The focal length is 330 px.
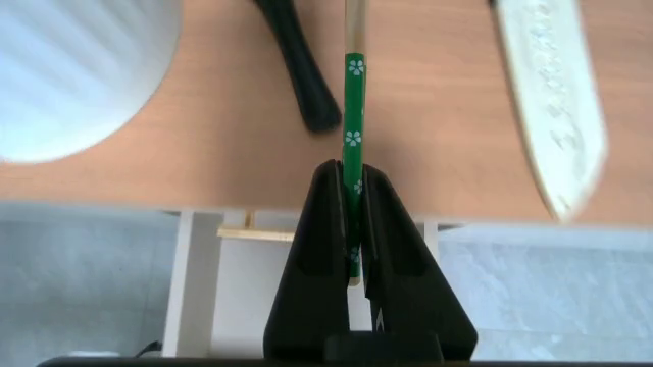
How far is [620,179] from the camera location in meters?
0.227

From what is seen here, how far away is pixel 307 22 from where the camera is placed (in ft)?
0.800

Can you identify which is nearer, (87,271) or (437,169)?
(437,169)

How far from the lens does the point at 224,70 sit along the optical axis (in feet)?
0.754

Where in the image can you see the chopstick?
[353,92]

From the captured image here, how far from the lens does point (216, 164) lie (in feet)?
0.705

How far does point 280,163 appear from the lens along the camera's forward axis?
21.7 cm

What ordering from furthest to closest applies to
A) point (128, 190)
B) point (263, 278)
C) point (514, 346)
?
1. point (514, 346)
2. point (263, 278)
3. point (128, 190)

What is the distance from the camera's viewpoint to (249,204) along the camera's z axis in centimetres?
21.0

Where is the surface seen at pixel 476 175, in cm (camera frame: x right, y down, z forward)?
(10.0, -0.4, 22.0)

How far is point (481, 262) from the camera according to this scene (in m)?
0.946

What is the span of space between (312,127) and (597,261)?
3.624 ft

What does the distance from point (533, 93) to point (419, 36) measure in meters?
0.088

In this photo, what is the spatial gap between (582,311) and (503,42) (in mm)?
1017

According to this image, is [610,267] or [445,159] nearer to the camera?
[445,159]

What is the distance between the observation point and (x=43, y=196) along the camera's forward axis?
0.207 m

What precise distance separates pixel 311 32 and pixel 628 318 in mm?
1195

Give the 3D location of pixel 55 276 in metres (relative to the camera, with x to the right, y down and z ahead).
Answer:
(-0.779, 0.276, 0.959)

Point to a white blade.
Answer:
(552, 102)
